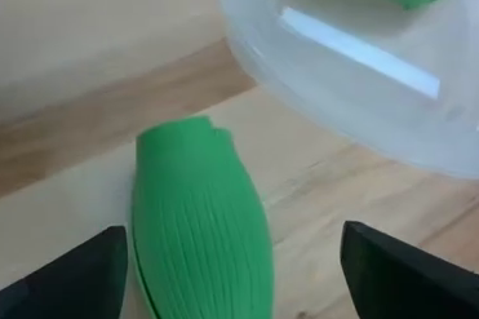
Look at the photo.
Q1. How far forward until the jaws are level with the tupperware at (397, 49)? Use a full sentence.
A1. Measured along the approach axis, the fingertips are short of the tupperware at (397, 49) by 12.5 cm.

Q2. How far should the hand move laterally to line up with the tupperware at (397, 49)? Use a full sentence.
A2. Measured left/right from the fingertips, the tupperware at (397, 49) sits 9.3 cm right.

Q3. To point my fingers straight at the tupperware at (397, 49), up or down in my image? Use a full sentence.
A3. For pointing at the tupperware at (397, 49), the required shift in the wrist image is up.

